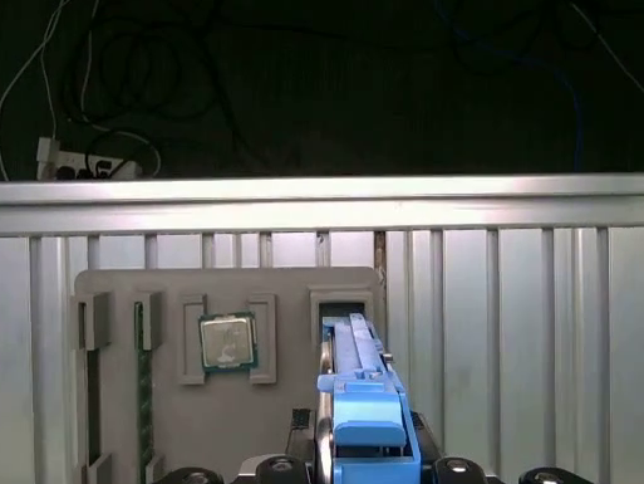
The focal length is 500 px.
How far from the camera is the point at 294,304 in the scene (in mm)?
340

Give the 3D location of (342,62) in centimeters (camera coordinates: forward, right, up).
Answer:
(117.0, 4.8, 42.5)

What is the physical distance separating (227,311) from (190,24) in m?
1.036

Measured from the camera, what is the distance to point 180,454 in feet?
1.117

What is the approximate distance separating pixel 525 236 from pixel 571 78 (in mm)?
1026

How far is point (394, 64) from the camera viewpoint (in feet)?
3.843

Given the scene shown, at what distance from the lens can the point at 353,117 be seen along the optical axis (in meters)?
1.174

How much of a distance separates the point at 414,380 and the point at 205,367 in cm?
14.4

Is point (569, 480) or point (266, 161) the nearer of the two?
point (569, 480)

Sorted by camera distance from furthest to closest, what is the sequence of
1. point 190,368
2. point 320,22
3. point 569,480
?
1. point 320,22
2. point 190,368
3. point 569,480

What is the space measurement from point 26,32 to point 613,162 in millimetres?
1445

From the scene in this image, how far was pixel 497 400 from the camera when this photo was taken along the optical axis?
1.147 feet

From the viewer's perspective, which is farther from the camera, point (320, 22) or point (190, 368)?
point (320, 22)

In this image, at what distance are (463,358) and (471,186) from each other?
12.2 cm

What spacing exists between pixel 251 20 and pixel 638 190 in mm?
1032

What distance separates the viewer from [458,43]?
1.172m

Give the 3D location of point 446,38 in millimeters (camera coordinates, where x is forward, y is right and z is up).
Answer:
(1171, 297, 486)

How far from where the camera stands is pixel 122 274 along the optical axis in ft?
1.109

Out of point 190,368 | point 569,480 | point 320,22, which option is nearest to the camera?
point 569,480

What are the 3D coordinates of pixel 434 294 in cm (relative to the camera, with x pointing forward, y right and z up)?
(34.9, 8.0, -3.7)

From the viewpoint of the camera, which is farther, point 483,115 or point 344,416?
point 483,115

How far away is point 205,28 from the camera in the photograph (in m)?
1.170

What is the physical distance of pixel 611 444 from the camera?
1.149 ft
